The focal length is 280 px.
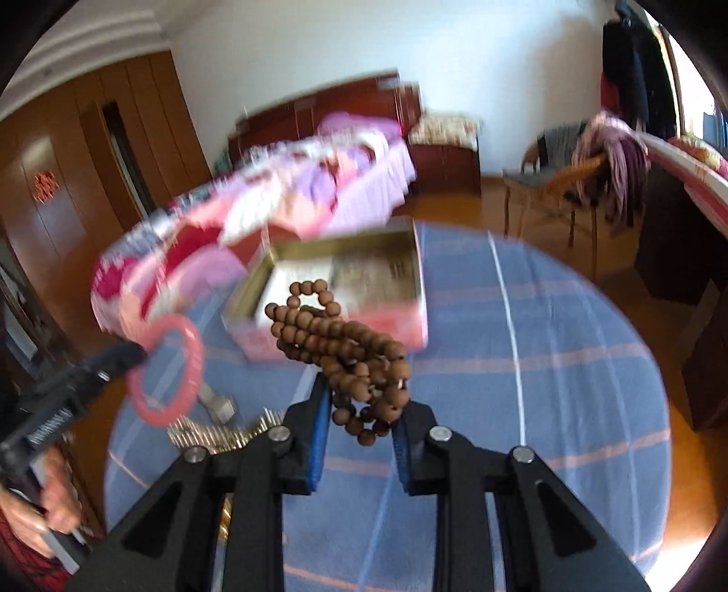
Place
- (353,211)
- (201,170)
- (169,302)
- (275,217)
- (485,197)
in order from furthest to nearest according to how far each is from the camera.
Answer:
(201,170) > (485,197) > (353,211) > (275,217) > (169,302)

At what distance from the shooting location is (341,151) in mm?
1202

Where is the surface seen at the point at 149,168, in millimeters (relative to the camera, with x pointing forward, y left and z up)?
(2173, 2298, 1592)

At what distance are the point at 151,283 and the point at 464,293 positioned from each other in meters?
0.95

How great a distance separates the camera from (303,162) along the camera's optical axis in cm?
99.9

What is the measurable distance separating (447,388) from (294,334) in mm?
141

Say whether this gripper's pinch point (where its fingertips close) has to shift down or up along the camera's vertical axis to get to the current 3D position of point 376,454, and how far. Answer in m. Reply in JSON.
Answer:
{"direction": "down", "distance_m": 0.065}

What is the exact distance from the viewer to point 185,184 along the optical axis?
2696 millimetres

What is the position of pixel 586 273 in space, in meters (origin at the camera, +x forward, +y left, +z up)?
(1.015, -1.142, 0.182)

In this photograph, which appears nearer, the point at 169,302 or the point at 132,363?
the point at 132,363

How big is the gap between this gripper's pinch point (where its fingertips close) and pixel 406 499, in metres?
0.09

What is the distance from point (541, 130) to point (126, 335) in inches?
115.94

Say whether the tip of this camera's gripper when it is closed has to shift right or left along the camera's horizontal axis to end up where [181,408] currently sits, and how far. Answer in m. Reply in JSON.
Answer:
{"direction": "left", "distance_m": 0.107}

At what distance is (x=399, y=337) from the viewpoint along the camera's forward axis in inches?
9.32

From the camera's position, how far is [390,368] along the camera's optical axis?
87mm

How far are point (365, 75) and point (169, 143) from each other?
2372 millimetres

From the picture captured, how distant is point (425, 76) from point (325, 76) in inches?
35.23

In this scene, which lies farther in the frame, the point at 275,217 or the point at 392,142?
the point at 392,142

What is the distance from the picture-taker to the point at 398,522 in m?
0.14

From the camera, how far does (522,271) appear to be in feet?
0.89

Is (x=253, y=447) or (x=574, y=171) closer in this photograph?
(x=253, y=447)

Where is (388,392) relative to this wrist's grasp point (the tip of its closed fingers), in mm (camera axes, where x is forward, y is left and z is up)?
(-45, -9, 11)

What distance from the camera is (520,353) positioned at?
20.5cm

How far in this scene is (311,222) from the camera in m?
0.82

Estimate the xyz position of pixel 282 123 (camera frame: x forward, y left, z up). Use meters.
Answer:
(2.148, 0.686, 1.773)

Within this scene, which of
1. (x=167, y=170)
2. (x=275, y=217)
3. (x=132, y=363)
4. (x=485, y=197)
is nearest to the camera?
(x=132, y=363)

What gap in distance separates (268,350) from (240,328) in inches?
1.45
